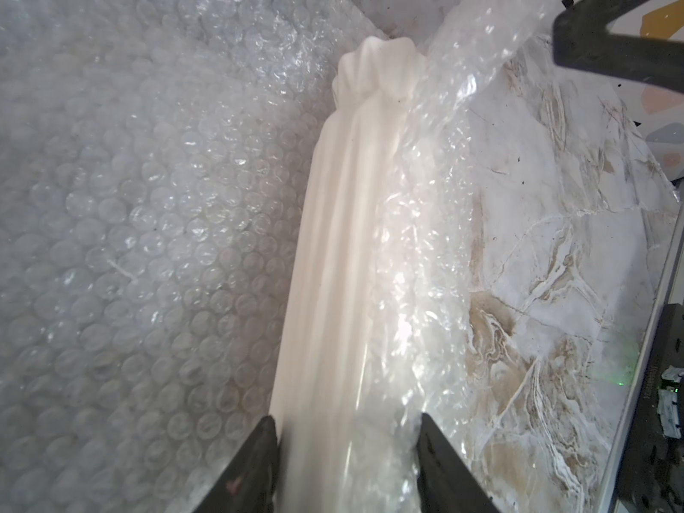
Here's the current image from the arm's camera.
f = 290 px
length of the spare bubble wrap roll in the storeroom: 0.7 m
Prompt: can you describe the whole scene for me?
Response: a cream, ridged vase-like object lies on a sheet of clear bubble wrap, with part of the wrap folded over its right side. the wrap rests on a marble-patterned surface, and two dark gripper fingers reach in from the bottom edge. some dark objects show along the right side.

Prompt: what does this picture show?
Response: a dark gripper is positioned at a cream fluted object partly covered in clear bubble wrap on a marble-look surface.

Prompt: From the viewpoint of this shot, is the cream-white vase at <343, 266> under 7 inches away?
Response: Yes

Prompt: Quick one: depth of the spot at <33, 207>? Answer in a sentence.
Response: From the lens, the spot at <33, 207> is about 4.4 inches away.

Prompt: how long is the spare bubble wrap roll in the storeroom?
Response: 0.7 m

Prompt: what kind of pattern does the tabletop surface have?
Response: it has a marble-like pattern, pale with brownish patches and white veins.

